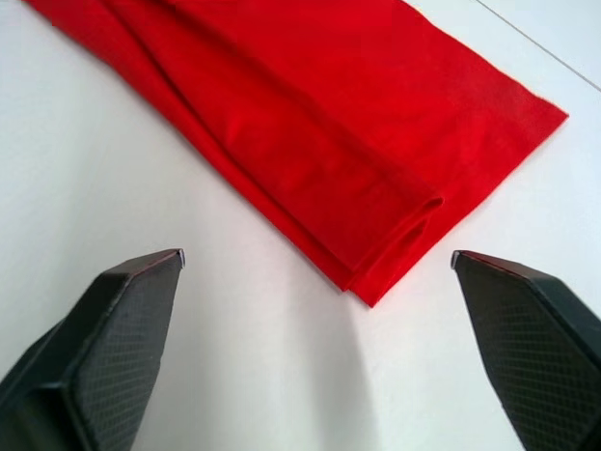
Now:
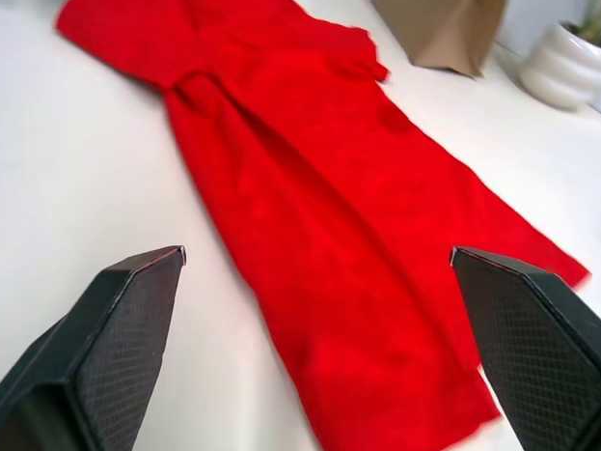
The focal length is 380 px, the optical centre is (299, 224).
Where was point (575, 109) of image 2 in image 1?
out of view
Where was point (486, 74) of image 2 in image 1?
out of view
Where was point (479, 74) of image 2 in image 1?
out of view
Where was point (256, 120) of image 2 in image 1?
out of view
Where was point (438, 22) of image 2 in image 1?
out of view
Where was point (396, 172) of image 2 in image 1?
out of view
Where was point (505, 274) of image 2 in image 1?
on the gripper
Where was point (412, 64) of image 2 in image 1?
out of view
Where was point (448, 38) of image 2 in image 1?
out of view
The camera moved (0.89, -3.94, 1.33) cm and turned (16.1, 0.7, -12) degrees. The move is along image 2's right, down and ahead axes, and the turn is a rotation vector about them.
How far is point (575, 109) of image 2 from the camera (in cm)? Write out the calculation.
Same point in image 1: out of view, so can't triangulate
Depth by eye ≈ 50.9 cm
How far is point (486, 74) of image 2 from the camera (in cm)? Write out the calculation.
Same point in image 1: out of view, so can't triangulate
Depth by eye ≈ 51.6 cm
